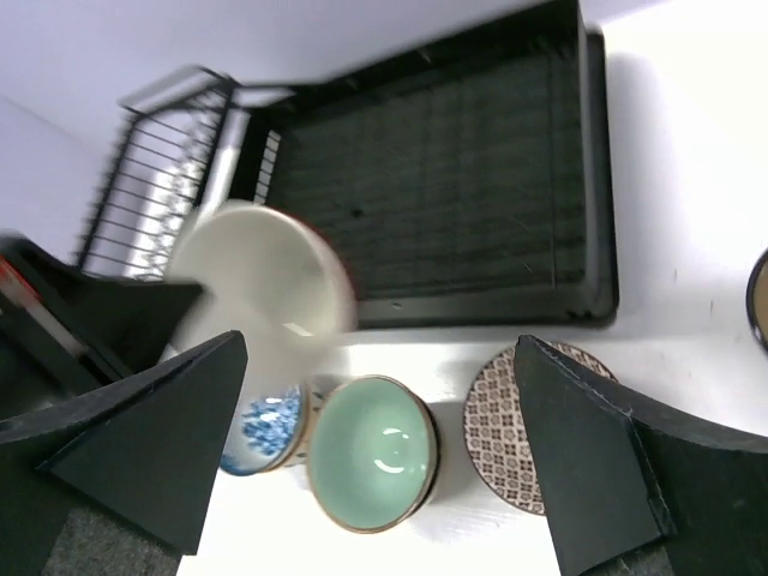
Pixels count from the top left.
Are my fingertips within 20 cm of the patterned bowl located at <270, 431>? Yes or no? No.
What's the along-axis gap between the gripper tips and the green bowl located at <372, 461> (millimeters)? ~65 mm.
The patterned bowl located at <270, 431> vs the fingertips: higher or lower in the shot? Lower.
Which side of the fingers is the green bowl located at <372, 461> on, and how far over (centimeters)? 1.4 cm left.
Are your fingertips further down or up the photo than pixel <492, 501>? Up.
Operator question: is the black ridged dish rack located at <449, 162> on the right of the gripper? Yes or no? Yes.
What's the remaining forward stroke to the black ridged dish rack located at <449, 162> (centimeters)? ~34.7 cm.
